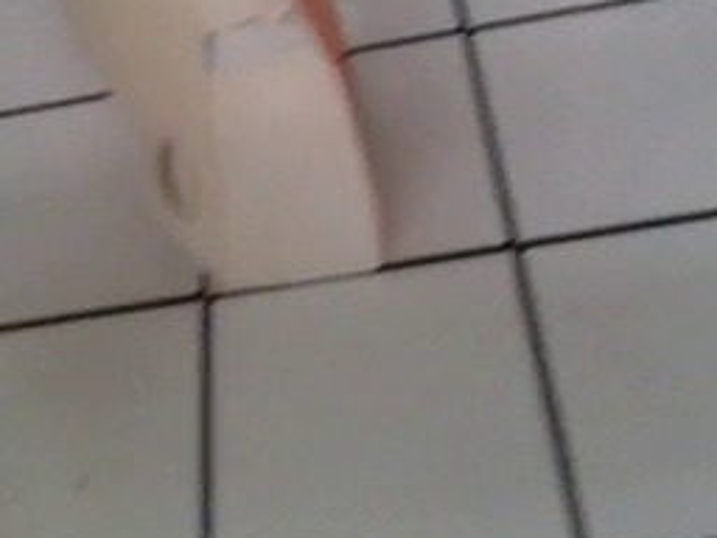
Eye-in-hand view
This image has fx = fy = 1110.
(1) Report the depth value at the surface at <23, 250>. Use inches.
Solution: 15.1 inches or so.
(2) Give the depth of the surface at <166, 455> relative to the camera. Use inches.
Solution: Depth: 13.0 inches.
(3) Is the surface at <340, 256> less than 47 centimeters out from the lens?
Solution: Yes.
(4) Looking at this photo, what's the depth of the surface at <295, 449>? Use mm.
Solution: Estimated at 325 millimeters.
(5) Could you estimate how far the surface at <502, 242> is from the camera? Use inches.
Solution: Somewhere near 13.9 inches.
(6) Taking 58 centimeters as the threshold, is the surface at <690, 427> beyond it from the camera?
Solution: No.
